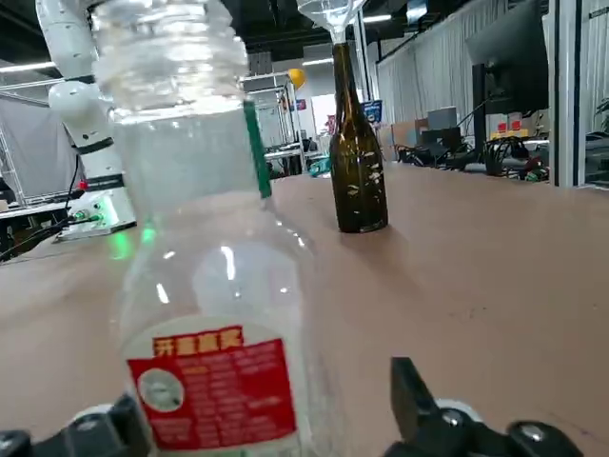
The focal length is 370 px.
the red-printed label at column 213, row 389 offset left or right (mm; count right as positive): -12
